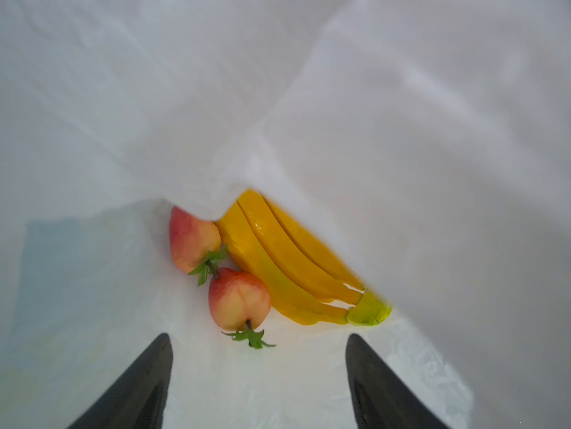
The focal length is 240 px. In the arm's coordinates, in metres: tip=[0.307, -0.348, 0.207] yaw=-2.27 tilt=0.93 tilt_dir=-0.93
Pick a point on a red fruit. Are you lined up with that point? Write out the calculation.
Red fruit: at (195, 236)
Spot straight below the gripper: (206, 338)
Offset right in the picture ≈ -0.024 m
Offset up in the picture ≈ 0.089 m
Picture right, in the arm's axes = (cos(yaw), sin(yaw)) = (cos(-2.27), sin(-2.27)) = (-0.644, -0.765)
Picture up, in the arm's axes = (-sin(yaw), cos(yaw)) = (0.765, -0.644)
Move = offset right * picture right + offset up * picture up = -0.024 * (-0.644, -0.765) + 0.089 * (0.765, -0.644) = (0.084, -0.039) m
New position = tip + move = (0.307, -0.348) + (0.084, -0.039) = (0.391, -0.387) m
Distance to move = sqrt(0.084^2 + (-0.039)^2) = 0.093 m
Lined up (within 0.02 m)? 0.093 >= 0.02, so no
